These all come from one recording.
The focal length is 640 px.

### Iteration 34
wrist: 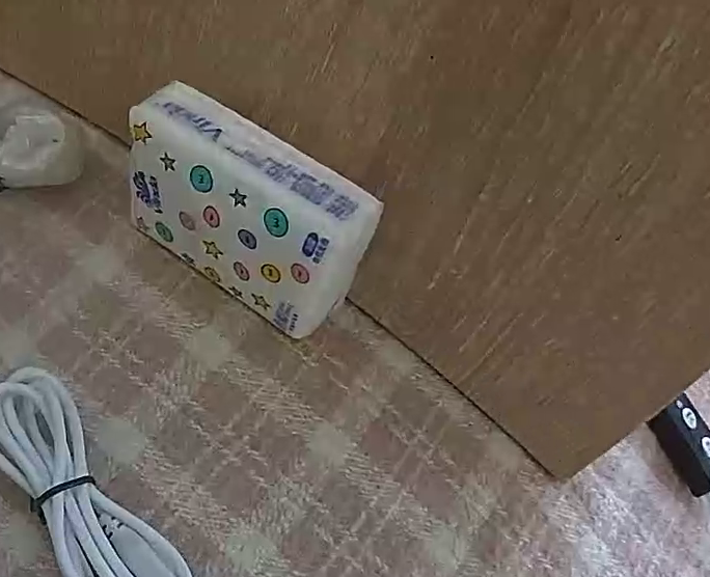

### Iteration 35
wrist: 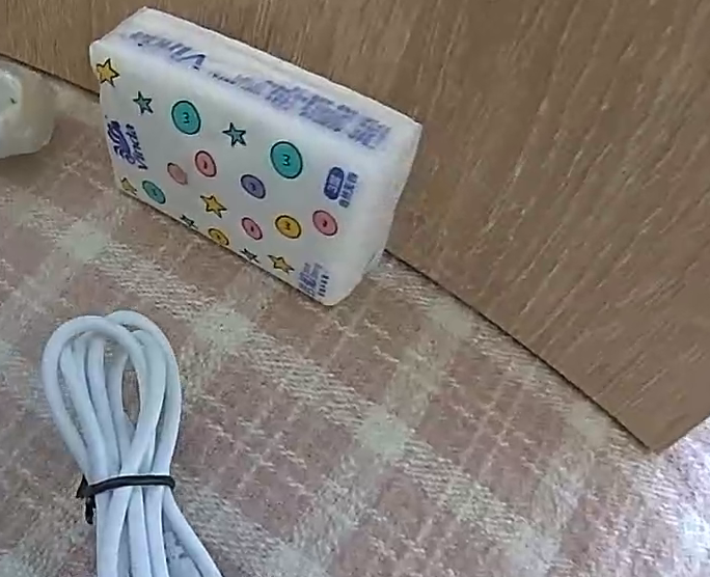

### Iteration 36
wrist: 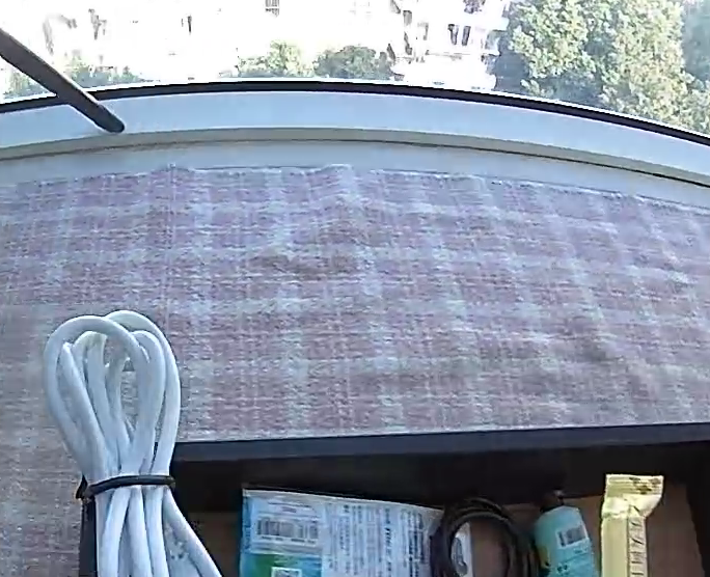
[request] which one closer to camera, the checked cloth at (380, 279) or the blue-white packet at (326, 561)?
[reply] The blue-white packet
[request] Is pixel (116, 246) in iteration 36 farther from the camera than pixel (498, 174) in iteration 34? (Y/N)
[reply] Y
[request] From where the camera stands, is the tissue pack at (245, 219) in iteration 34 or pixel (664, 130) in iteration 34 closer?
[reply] Pixel (664, 130) in iteration 34
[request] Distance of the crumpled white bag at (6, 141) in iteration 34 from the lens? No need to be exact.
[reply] 18 centimeters
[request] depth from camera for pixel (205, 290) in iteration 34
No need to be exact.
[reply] 20 centimeters
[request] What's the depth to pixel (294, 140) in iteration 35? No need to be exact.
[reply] 12 centimeters
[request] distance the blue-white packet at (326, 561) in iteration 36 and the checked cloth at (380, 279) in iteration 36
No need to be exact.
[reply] 18 centimeters
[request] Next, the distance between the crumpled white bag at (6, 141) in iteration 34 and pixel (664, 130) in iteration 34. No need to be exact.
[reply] 19 centimeters
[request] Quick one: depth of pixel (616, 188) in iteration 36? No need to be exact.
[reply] 47 centimeters
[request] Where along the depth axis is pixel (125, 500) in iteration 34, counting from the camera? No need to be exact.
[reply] 16 centimeters
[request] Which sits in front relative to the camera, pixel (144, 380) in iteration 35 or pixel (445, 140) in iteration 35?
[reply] Pixel (144, 380) in iteration 35
